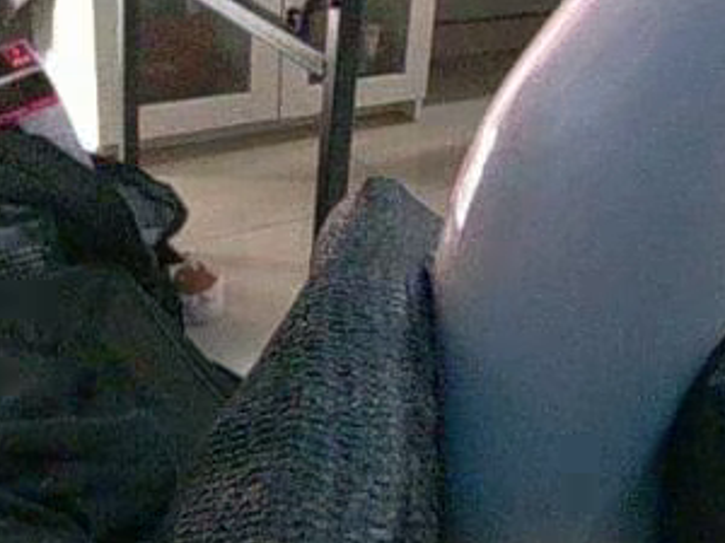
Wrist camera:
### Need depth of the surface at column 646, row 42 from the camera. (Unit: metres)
0.058 m

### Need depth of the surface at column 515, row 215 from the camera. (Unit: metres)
0.065 m

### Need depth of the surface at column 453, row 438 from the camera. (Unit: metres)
0.074 m

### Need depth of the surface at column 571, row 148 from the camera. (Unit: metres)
0.061 m

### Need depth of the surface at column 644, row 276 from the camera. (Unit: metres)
0.062 m

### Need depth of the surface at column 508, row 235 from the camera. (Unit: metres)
0.066 m

